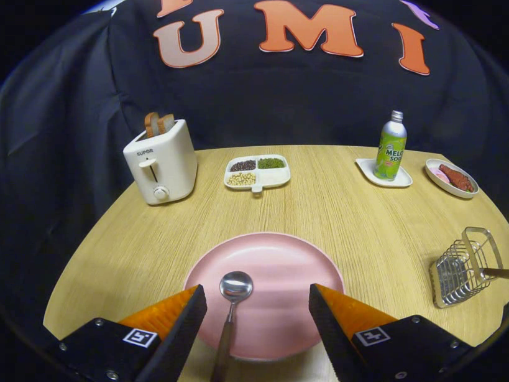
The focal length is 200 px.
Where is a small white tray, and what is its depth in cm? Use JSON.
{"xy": [271, 176], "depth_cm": 46.2}
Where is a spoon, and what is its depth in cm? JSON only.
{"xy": [235, 282], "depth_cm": 25.3}
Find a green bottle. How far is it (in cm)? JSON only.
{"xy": [393, 132], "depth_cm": 34.8}
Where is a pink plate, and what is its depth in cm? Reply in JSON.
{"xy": [285, 263], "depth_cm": 28.0}
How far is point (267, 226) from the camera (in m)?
0.36
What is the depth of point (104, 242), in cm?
34.3
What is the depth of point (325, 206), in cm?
38.2
